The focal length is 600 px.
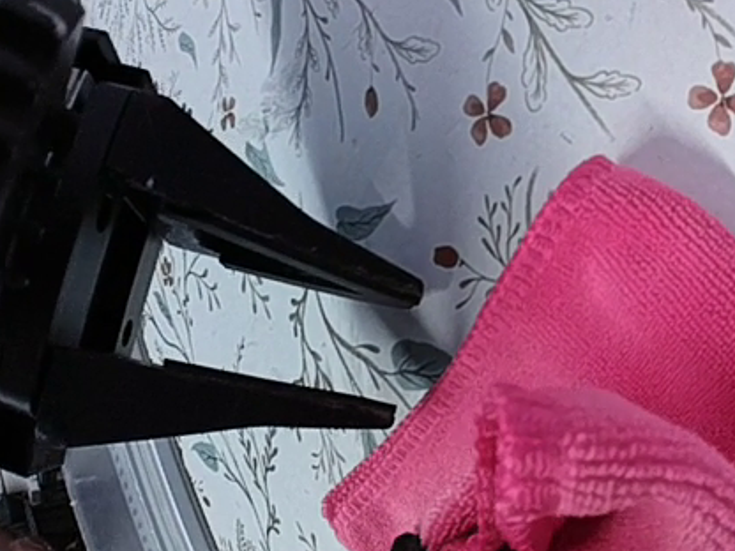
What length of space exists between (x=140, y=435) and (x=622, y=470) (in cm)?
9.0

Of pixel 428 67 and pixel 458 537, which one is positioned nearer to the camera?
pixel 458 537

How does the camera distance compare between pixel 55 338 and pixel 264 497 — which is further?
pixel 264 497

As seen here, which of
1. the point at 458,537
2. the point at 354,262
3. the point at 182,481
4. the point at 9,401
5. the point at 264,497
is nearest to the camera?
the point at 458,537

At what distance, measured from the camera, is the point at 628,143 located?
0.344 ft

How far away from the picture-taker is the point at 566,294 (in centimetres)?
10.7

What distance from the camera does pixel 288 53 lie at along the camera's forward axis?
0.631ft

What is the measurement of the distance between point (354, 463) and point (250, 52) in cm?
15.1

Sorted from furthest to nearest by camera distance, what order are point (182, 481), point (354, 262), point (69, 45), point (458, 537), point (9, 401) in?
1. point (182, 481)
2. point (354, 262)
3. point (9, 401)
4. point (458, 537)
5. point (69, 45)

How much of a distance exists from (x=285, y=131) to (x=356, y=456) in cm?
10.9

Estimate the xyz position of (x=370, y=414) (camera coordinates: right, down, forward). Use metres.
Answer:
(0.000, 0.032, 0.136)

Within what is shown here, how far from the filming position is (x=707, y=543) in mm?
63

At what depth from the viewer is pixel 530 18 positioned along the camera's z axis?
11.8cm

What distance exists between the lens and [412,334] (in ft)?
0.52

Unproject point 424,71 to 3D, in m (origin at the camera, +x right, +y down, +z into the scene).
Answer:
(0.014, -0.051, 0.144)

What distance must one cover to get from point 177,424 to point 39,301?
3.7 centimetres

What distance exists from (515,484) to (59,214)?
9.8 cm

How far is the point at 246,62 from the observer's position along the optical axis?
0.22 meters

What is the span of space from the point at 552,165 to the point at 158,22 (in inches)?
10.22

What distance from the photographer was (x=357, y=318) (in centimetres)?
17.6

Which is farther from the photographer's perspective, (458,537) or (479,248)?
(479,248)

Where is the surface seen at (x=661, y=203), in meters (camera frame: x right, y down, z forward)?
(0.049, -0.012, 0.091)

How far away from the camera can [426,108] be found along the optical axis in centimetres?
14.6
